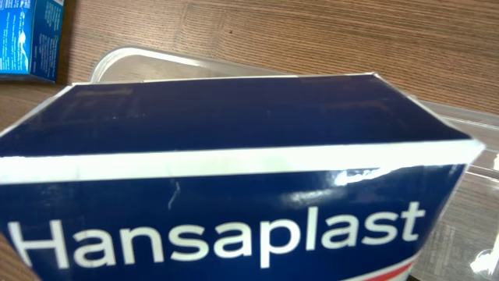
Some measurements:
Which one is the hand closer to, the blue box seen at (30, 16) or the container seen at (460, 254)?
container
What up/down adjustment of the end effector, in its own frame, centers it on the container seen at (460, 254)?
down 72 mm
